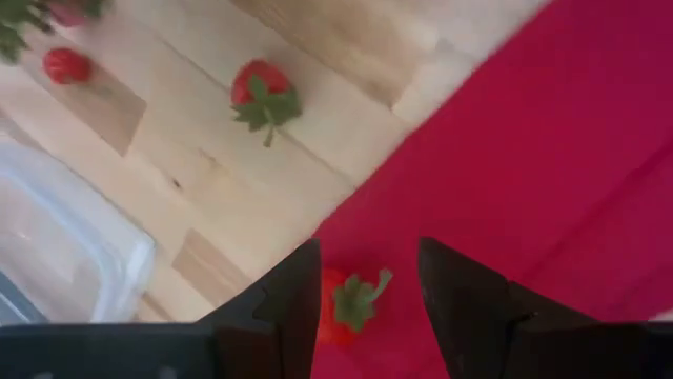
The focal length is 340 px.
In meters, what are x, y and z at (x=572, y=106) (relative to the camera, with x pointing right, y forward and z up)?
(0.104, 0.150, 0.038)

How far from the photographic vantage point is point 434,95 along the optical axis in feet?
0.567

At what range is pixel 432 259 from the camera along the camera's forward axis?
0.296 feet

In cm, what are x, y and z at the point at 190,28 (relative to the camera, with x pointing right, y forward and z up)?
(-9.3, 21.5, 10.3)

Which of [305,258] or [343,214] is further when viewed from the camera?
[343,214]

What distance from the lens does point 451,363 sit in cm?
8.2

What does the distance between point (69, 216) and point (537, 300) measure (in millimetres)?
333

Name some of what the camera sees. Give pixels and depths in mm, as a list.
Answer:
- red strawberry [346,306]: 176 mm
- red cloth [547,158]: 156 mm

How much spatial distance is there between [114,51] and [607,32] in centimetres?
28.9

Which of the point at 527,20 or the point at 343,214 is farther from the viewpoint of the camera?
the point at 343,214

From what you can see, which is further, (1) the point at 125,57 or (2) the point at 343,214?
(1) the point at 125,57

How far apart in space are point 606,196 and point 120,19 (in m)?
0.306

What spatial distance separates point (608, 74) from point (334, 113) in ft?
0.414

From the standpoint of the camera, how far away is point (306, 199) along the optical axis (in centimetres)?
20.5

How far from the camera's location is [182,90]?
22.4 centimetres

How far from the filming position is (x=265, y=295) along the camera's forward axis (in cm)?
6.8

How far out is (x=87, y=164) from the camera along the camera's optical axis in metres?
0.263

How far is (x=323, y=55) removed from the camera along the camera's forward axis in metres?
0.189
